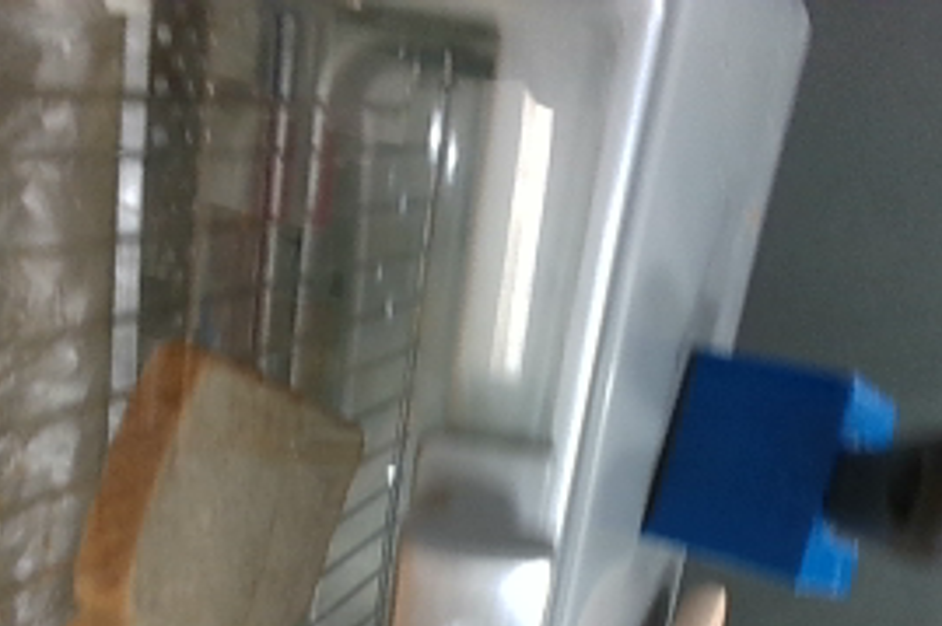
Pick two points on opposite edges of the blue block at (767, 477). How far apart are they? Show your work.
Physical span ≈ 4.7 cm
Endpoints: (743, 564), (799, 369)
Span in the image = √((799 - 743)² + (564 - 369)²) = 203 px
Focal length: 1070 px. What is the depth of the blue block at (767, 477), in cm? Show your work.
Depth = focal length · physical span / span in the image = 1070 · 4.7 / 203 = 24.8 cm
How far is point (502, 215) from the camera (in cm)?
17.1
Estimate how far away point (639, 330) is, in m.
0.199
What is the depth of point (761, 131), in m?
0.282
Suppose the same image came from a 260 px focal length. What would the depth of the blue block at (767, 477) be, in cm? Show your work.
Depth = focal length · physical span / span in the image = 260 · 4.7 / 203 = 6.0 cm
